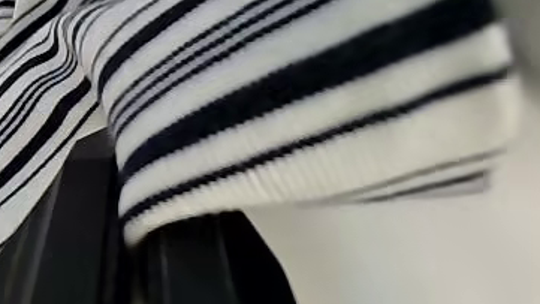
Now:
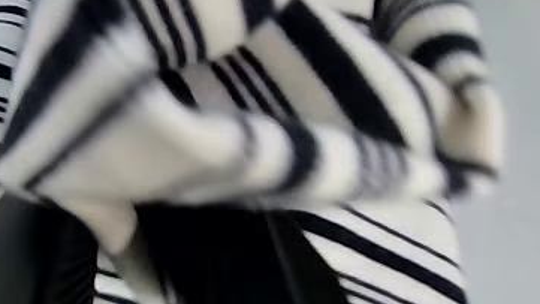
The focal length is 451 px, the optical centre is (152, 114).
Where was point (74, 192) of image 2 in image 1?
moved
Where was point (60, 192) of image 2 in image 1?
moved
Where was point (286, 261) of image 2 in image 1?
on the gripper
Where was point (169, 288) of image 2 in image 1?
on the gripper
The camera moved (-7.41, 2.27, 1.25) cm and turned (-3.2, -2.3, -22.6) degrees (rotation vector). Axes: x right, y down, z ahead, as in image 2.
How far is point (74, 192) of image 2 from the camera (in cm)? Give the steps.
Same point in image 1: it moved, so can't triangulate
Estimated depth ~ 6.3 cm
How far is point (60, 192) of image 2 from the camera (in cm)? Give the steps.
Same point in image 1: it moved, so can't triangulate
Estimated depth ~ 6.4 cm
